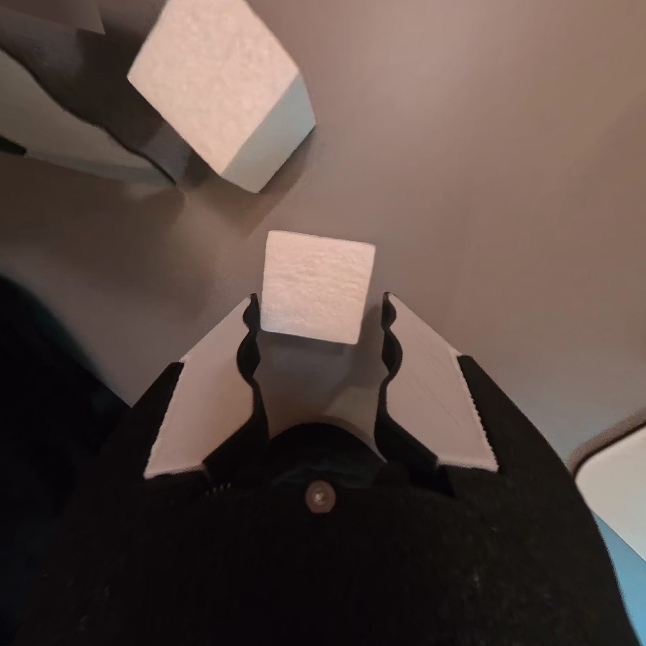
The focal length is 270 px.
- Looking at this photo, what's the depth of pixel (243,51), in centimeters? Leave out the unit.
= 10.0
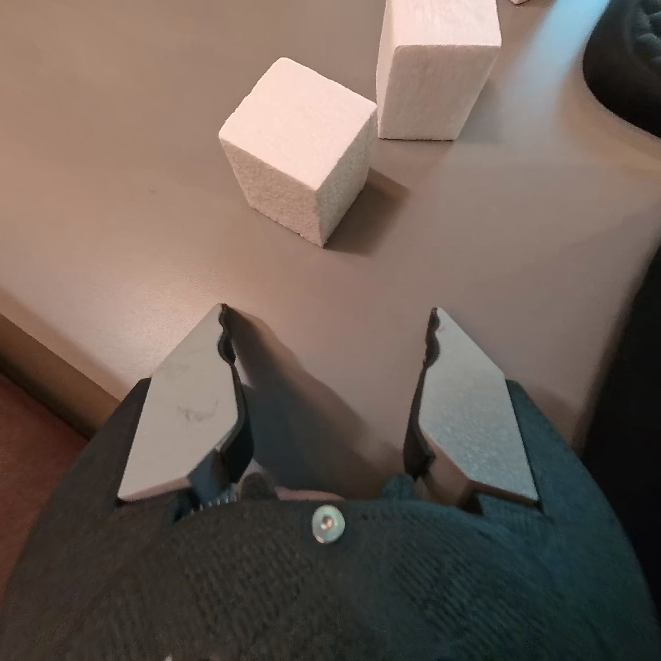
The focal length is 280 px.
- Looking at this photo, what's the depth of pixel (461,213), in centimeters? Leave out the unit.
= 16.2
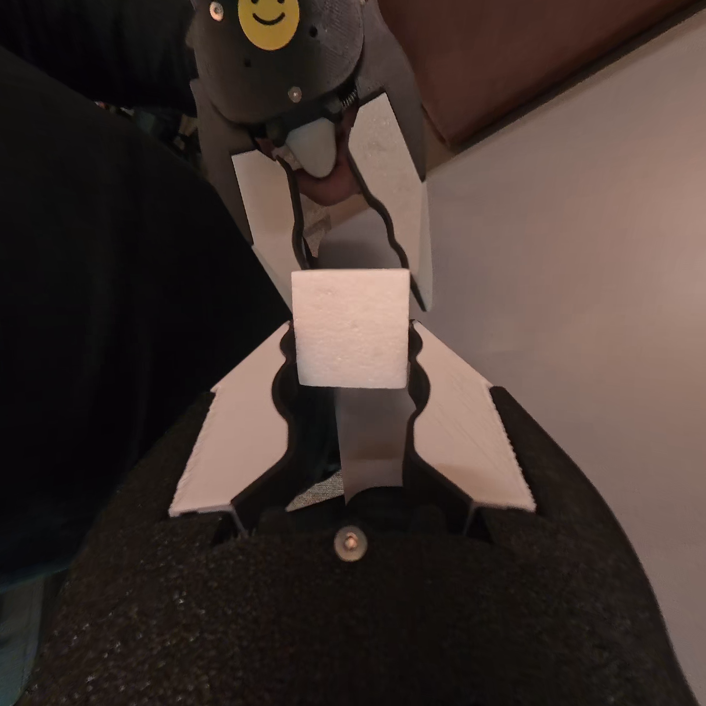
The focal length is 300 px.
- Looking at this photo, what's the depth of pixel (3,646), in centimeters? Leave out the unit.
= 134.5
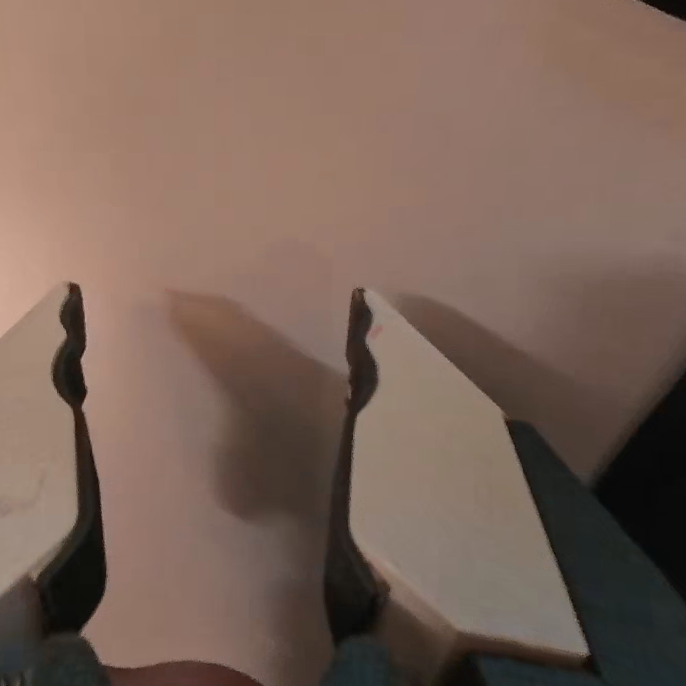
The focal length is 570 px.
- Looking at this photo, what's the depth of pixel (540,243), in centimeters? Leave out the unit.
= 20.7
